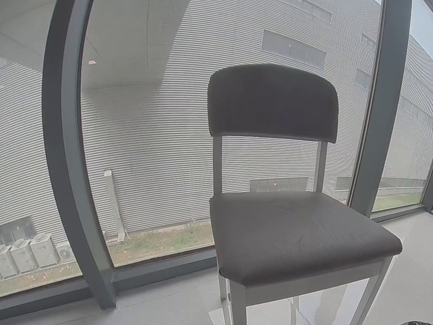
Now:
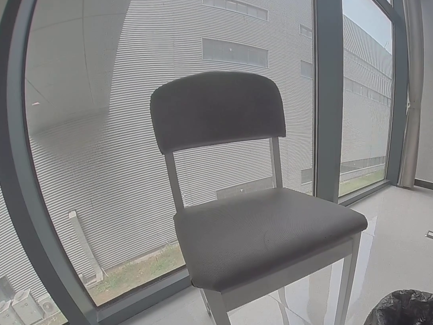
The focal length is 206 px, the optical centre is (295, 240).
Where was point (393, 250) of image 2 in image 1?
[414, 277]
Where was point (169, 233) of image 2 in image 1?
[197, 211]
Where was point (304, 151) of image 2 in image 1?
[344, 159]
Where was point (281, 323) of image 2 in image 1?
[288, 323]
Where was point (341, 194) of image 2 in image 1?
[374, 210]
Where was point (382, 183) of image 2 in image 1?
[416, 206]
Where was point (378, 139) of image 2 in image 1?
[421, 162]
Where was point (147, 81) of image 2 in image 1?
[203, 61]
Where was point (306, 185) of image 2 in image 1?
[340, 193]
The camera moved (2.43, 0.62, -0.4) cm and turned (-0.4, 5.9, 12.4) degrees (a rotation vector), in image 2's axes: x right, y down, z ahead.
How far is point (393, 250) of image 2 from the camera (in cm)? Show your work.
Same point in image 1: (414, 277)
Lens distortion: too large to triangulate
Estimated depth: about 113.7 cm
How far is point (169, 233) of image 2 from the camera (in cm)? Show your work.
Same point in image 1: (197, 211)
Lens distortion: too large to triangulate
Estimated depth: about 82.1 cm
